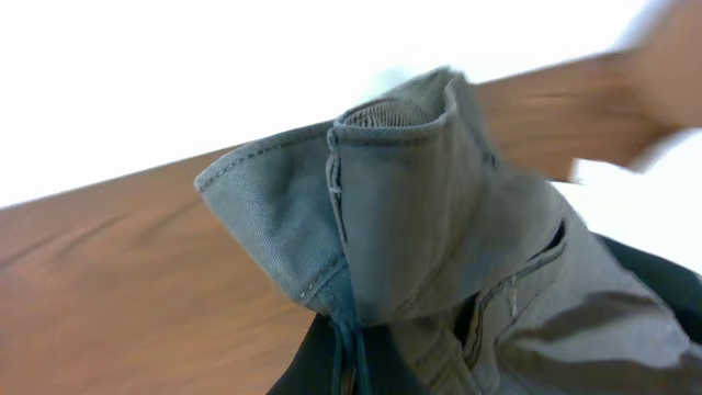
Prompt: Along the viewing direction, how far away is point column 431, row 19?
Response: 400 mm

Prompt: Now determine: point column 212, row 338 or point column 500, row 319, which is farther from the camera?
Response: Point column 212, row 338

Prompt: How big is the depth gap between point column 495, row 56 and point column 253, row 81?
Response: 65 mm

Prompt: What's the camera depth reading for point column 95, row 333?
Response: 398 mm

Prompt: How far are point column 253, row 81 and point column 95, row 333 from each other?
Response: 337 mm

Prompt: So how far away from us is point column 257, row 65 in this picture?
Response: 392 mm

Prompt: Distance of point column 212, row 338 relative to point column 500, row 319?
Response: 302 mm

